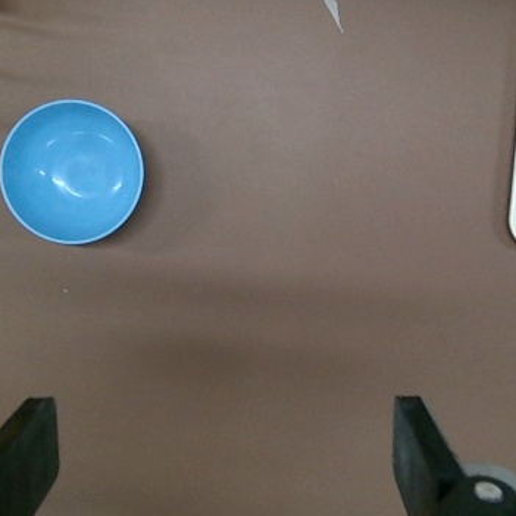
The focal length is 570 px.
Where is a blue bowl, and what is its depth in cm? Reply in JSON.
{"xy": [71, 171], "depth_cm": 56.5}
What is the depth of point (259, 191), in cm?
58.2
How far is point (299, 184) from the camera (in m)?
0.583
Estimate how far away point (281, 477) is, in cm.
59.1
